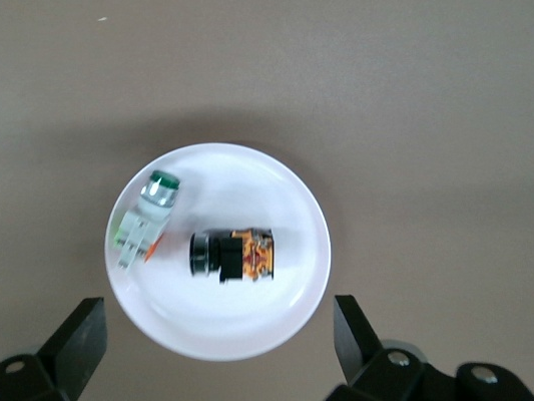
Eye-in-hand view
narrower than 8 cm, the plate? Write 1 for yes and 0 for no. 0
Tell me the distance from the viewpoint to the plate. 32.1 cm
